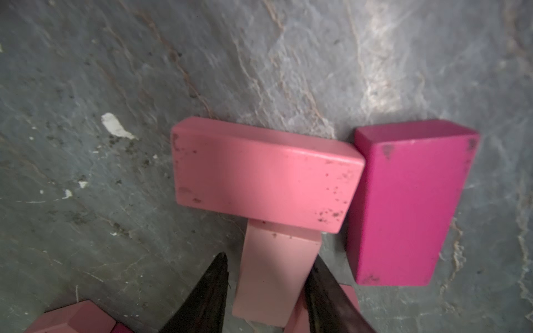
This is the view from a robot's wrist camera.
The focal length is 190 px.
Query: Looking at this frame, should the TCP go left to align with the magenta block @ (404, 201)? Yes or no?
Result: no
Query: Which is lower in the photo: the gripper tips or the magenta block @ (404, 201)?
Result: the gripper tips
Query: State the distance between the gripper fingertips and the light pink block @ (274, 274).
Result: roughly 0.8 in
